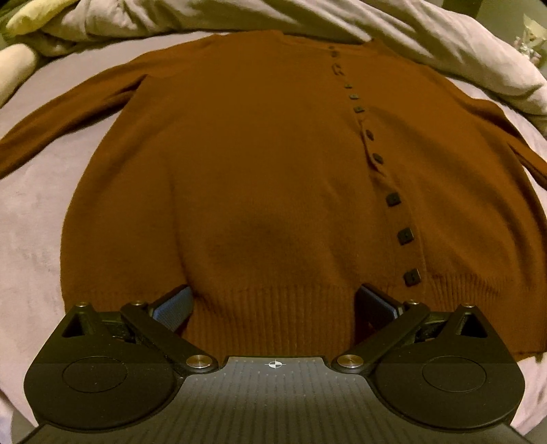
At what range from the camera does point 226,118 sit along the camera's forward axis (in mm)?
212

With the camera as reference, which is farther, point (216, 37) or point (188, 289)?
point (216, 37)

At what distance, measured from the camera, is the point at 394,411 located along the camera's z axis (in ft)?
0.133

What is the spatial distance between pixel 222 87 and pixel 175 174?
5.08 inches

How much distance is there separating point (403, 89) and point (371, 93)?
0.237ft

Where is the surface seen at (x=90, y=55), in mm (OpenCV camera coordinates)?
(-402, -372, 353)

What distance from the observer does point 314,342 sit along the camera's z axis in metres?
0.127

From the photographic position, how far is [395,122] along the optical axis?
0.751 feet

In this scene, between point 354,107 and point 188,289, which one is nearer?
point 188,289

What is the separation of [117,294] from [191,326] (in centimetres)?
5.2

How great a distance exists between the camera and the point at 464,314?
73 millimetres

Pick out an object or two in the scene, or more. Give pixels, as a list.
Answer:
- bed (31,219)

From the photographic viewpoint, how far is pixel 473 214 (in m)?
0.167

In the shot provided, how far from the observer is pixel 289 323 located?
13.1 cm

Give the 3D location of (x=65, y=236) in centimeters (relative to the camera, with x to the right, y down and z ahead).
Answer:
(-14.5, 0.8, 13.4)

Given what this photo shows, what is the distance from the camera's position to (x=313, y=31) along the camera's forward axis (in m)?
0.367

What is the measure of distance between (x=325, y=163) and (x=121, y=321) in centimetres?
16.5
